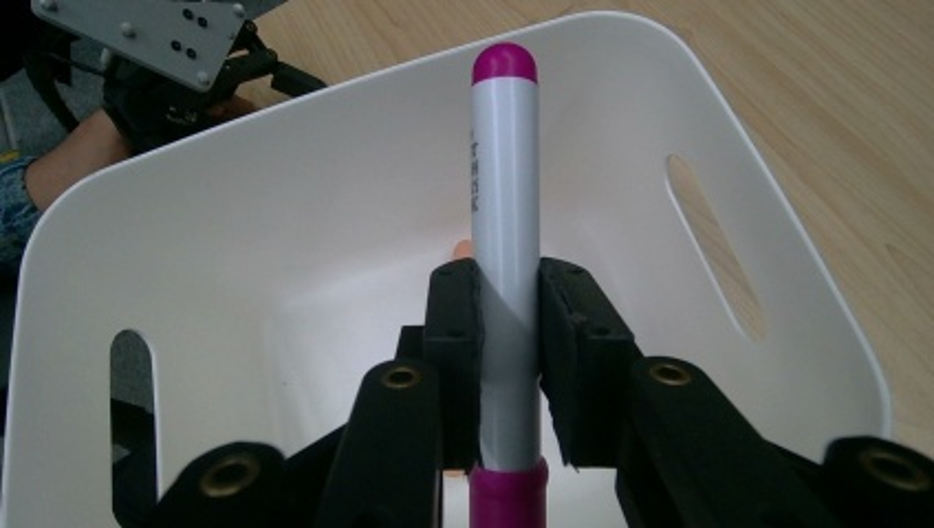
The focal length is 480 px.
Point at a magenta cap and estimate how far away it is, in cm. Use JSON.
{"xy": [507, 491], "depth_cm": 9.3}
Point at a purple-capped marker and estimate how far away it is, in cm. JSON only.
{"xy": [503, 148], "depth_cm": 9.2}
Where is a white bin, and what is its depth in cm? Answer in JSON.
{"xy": [252, 247], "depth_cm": 25.7}
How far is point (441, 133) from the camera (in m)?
0.224
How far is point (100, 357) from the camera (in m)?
0.191
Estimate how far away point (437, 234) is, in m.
0.300
